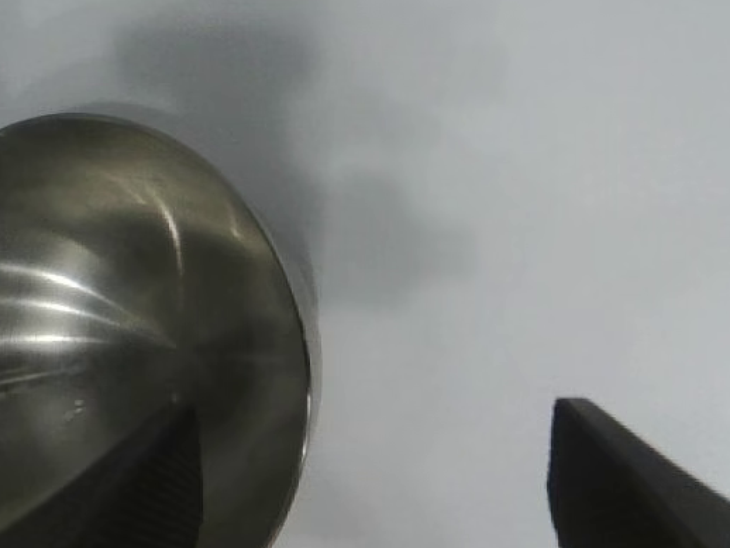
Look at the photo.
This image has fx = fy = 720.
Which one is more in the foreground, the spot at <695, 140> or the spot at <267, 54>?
spot at <695, 140>

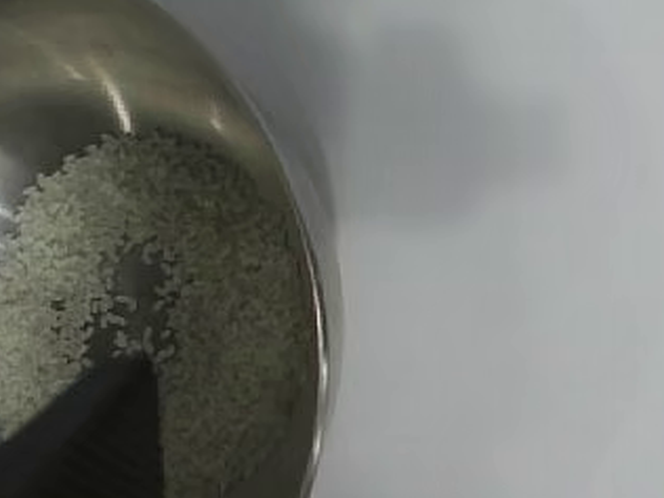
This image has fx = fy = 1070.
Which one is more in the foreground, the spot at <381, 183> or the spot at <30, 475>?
spot at <30, 475>

